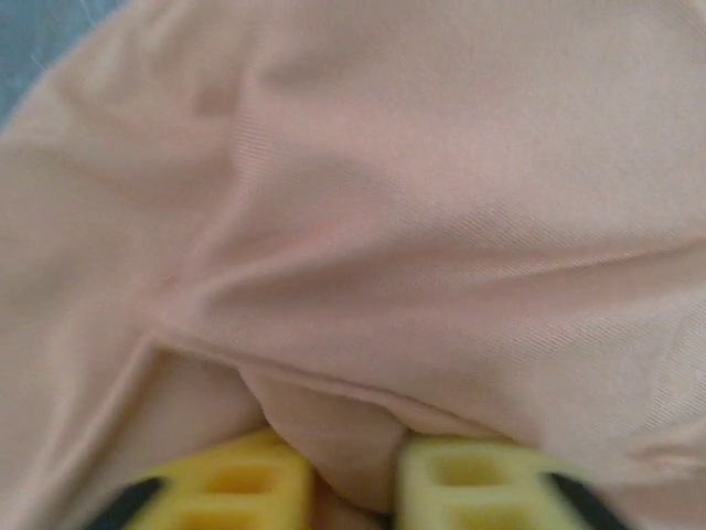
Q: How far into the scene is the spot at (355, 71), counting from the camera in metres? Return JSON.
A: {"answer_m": 0.085}
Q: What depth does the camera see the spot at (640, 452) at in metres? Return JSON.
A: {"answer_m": 0.082}
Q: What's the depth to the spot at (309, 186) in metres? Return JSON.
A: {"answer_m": 0.083}
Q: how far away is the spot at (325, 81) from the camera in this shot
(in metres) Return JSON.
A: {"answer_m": 0.085}
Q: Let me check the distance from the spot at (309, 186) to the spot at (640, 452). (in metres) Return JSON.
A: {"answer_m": 0.081}
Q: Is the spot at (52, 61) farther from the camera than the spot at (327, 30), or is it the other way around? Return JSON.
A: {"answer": "spot at (52, 61)"}
